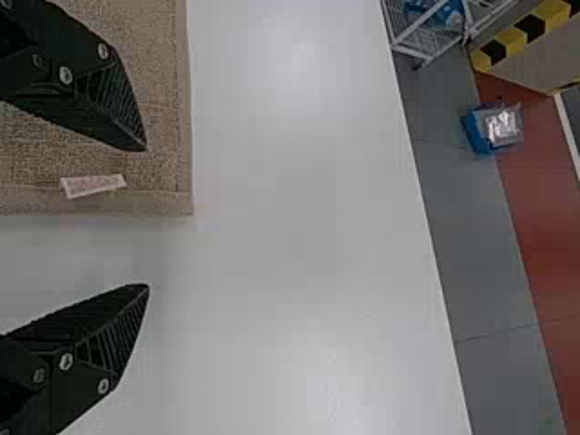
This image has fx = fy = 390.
For this image, determine the depth of the surface at (571, 321).
About 190 cm
I need the actual distance from the surface at (269, 135) to the tag at (93, 185), not the on-screen one.
About 12 cm
what depth is the surface at (269, 135) at
About 28 cm
From the camera, how far is the surface at (203, 86)?
About 26 cm
I want to know how far the surface at (151, 405) is from the camera.
About 20 cm
